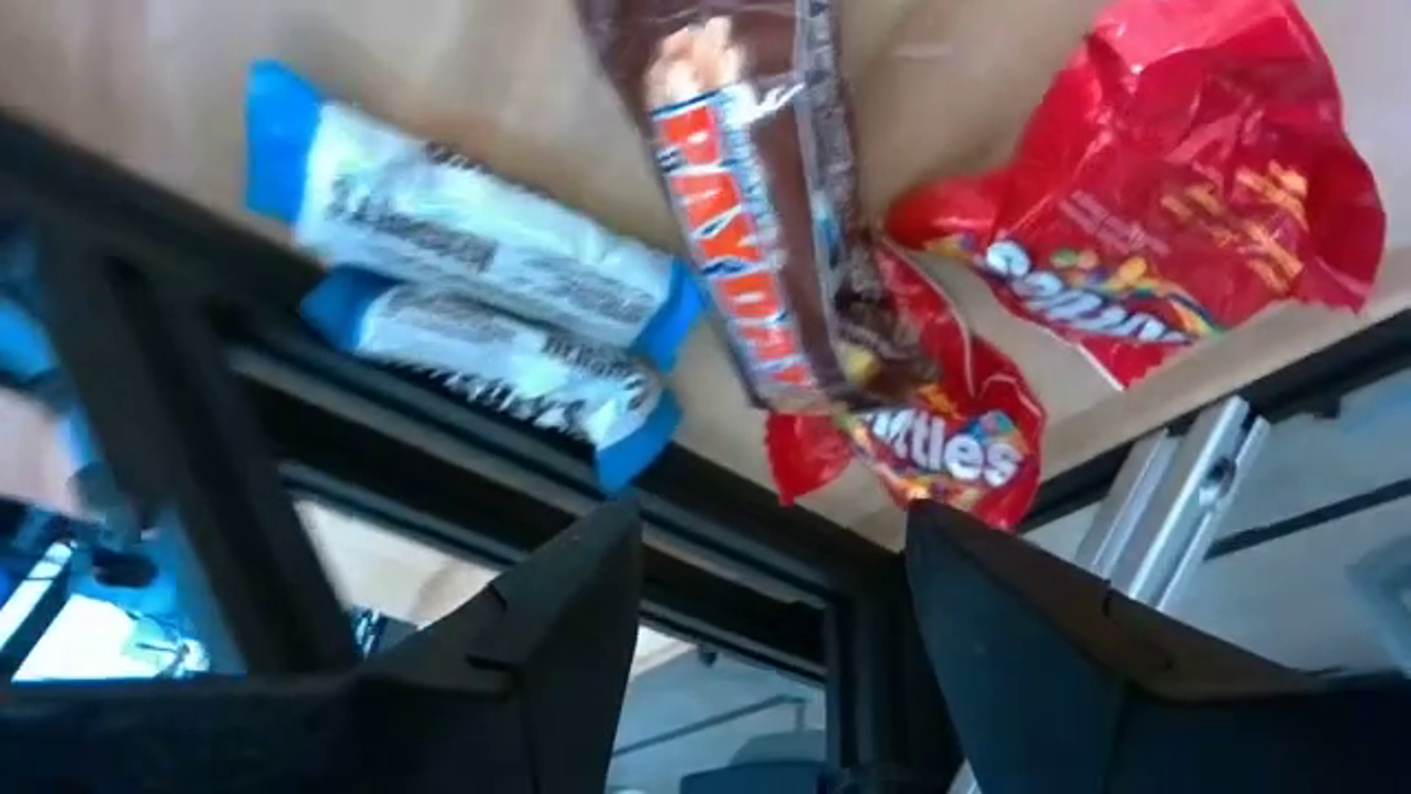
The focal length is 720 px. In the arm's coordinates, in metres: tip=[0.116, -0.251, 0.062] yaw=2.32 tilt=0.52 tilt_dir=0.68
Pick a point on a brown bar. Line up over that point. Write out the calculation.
Brown bar: pixel (750, 243)
Where the gripper would land: (773, 355)
Error right in the picture ≈ -0.005 m
Error up in the picture ≈ 0.022 m
Picture right, in the arm's axes = (cos(yaw), sin(yaw)) = (cos(2.32), sin(2.32)) = (-0.681, 0.732)
Picture up, in the arm's axes = (-sin(yaw), cos(yaw)) = (-0.732, -0.681)
Move = error right × picture right + error up × picture up = -0.005 × (-0.681, 0.732) + 0.022 × (-0.732, -0.681) = (-0.013, -0.019) m
Target = tip + move = (0.116, -0.251) + (-0.013, -0.019) = (0.103, -0.270) m
Length of the move = √((-0.013)² + (-0.019)²) = 0.023 m
Lined up before moving (within 0.02 m)? 0.023 ≥ 0.02, so no
